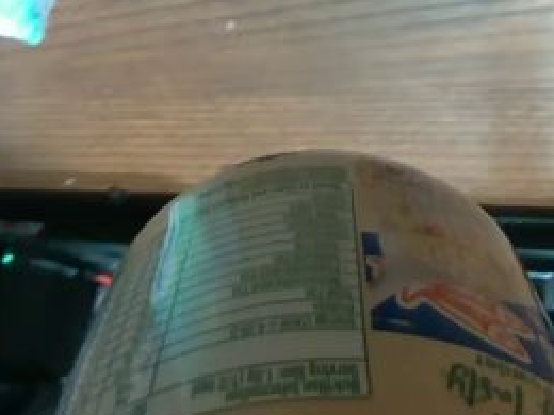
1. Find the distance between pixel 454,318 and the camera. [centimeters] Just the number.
7.4
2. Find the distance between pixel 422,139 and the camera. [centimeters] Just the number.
23.8
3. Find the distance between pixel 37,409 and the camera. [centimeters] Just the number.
34.8
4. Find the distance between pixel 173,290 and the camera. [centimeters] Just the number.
8.3
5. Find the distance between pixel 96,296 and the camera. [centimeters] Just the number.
39.8
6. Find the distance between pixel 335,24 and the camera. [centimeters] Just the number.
18.9
